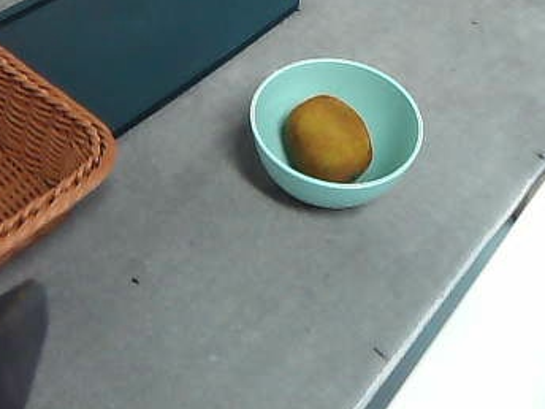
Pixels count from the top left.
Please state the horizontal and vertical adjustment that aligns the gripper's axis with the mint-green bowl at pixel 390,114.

Right 5.4 cm; down 10.9 cm.

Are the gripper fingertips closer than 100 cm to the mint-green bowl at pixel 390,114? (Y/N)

Y.

